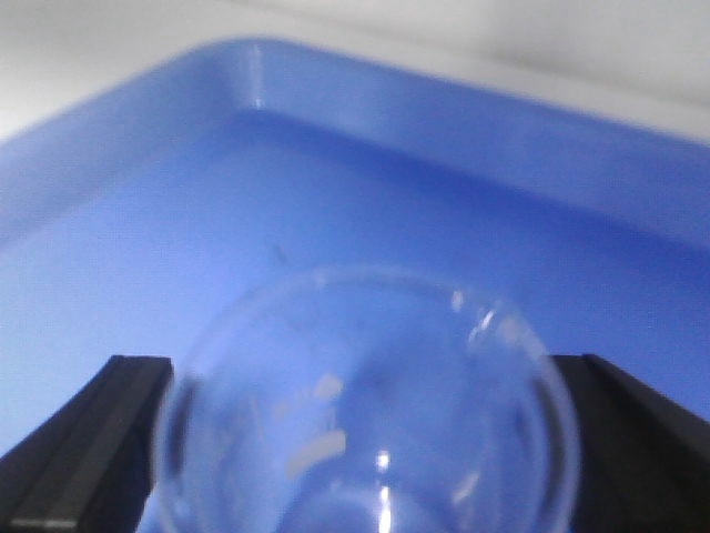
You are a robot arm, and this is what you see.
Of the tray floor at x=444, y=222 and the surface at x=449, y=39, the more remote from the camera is the surface at x=449, y=39.
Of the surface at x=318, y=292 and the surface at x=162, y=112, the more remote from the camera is the surface at x=162, y=112.
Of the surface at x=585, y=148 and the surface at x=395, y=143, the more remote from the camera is the surface at x=395, y=143.
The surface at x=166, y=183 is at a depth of 252 mm.
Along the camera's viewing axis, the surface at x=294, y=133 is 282 mm out.
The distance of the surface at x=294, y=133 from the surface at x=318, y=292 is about 104 mm.
